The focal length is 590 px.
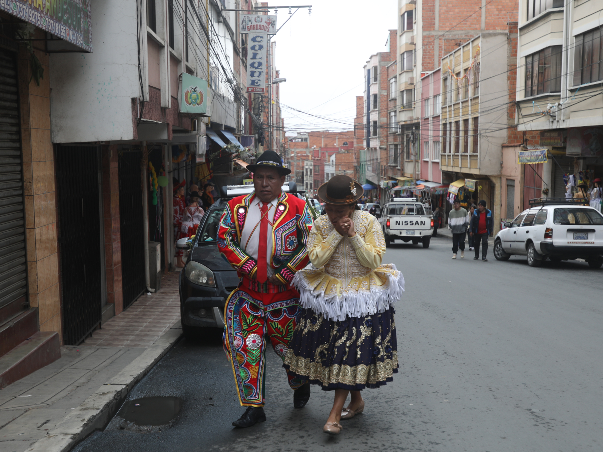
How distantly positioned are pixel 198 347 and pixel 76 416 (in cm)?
270

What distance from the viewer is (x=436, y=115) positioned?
43625 millimetres

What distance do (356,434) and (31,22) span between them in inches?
164

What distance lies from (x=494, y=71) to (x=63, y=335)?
30252mm

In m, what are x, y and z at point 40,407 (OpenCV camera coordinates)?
(-2.06, 1.43, 4.68)

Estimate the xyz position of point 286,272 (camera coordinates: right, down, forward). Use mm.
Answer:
(-109, 341, 4363)

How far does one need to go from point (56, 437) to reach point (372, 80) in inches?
2843

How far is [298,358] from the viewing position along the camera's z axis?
4297 millimetres

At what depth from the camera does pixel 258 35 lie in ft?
77.6

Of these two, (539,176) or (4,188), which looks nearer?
(4,188)

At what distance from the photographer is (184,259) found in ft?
46.8

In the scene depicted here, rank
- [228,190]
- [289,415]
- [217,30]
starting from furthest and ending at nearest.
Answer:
1. [217,30]
2. [228,190]
3. [289,415]

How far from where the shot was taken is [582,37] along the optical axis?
19.3 m

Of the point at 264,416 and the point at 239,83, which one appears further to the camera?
the point at 239,83

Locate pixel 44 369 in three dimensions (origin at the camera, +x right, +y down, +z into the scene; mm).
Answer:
(-2487, 1386, 5738)

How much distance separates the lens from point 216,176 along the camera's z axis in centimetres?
2334

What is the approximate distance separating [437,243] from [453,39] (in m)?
24.4

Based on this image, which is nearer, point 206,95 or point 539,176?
point 206,95

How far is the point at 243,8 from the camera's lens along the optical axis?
34688mm

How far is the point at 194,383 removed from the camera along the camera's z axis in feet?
18.3

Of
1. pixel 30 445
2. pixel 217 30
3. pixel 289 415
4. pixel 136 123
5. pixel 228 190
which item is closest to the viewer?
pixel 30 445

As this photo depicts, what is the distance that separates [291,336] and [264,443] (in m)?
0.79

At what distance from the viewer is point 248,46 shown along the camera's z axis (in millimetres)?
24422
